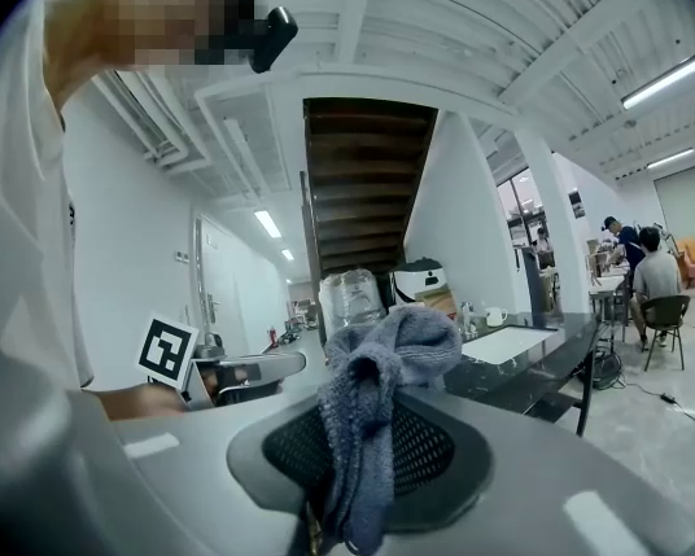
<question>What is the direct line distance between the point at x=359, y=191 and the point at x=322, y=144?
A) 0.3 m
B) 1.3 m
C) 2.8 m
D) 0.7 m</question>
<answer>D)</answer>
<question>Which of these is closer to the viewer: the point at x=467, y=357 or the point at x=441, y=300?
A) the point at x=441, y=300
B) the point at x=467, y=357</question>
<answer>B)</answer>
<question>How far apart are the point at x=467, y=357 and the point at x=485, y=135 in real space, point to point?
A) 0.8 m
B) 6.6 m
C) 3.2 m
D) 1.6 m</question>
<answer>B)</answer>
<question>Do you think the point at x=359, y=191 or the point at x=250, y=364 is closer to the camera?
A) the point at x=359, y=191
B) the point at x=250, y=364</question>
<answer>B)</answer>
